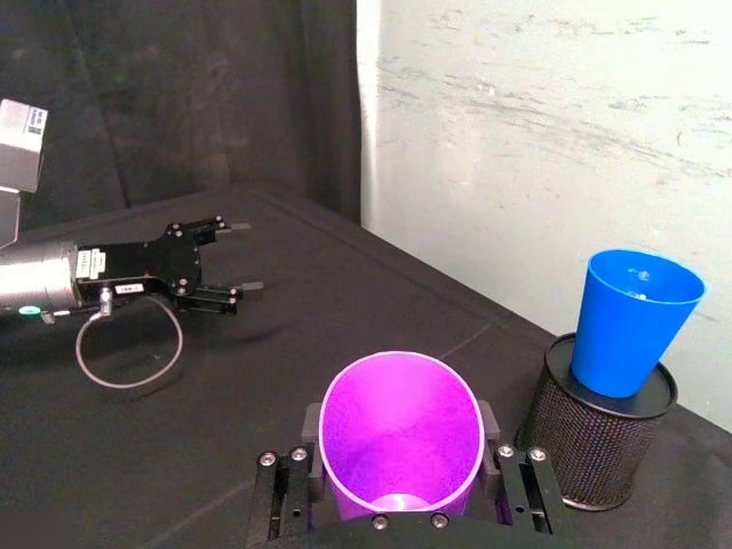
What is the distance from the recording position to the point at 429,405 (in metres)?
0.163

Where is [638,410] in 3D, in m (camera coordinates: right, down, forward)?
(0.170, 0.084, 0.278)

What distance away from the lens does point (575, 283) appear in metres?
0.742

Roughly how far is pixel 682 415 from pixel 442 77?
67.3 centimetres

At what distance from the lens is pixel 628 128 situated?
60.2cm

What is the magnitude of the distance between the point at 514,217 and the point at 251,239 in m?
0.456

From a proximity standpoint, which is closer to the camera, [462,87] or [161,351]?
[161,351]

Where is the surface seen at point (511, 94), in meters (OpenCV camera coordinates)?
(0.238, -0.294, 0.728)

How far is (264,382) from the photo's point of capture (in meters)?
0.425

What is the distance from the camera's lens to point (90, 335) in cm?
47.4

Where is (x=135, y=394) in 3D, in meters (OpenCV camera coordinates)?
(-0.210, 0.109, 0.409)

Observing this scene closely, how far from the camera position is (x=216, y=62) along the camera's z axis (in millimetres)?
758

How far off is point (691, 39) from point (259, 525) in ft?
2.182

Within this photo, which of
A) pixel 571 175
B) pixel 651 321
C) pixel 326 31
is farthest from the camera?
pixel 326 31

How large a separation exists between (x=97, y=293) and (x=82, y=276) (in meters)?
0.018

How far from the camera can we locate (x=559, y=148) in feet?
2.266

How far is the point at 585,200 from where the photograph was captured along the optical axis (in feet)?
2.245

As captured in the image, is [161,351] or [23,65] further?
[23,65]

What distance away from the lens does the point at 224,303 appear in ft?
1.284

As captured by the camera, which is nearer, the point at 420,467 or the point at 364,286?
the point at 420,467

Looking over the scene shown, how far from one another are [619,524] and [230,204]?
0.697m

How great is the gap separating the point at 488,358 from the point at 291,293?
0.245 m

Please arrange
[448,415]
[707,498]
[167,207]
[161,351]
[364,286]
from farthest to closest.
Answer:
1. [167,207]
2. [364,286]
3. [161,351]
4. [707,498]
5. [448,415]
